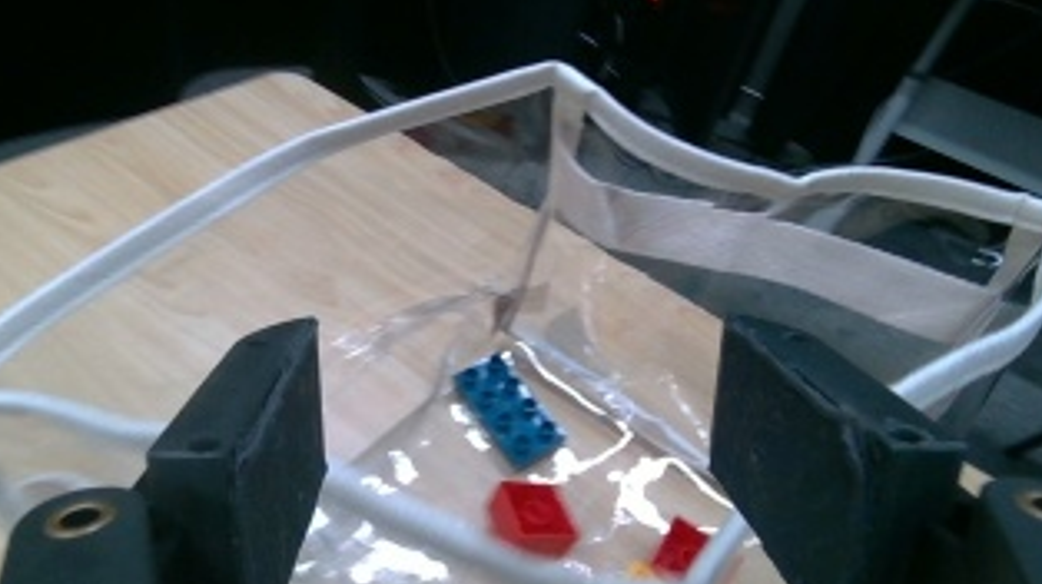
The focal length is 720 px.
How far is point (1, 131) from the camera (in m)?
1.332
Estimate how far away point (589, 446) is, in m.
0.393
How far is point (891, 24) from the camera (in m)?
1.677
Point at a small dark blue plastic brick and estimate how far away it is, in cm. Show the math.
Pixel: (522, 429)
Edges: (473, 366), (542, 456)
Apparent size = √((542 - 473)² + (456 - 366)²) = 113 px
Real size ≈ 6.2 cm
Distance from the camera = focal length · real size / apparent size = 720 · 6.2 / 113 = 39.5 cm
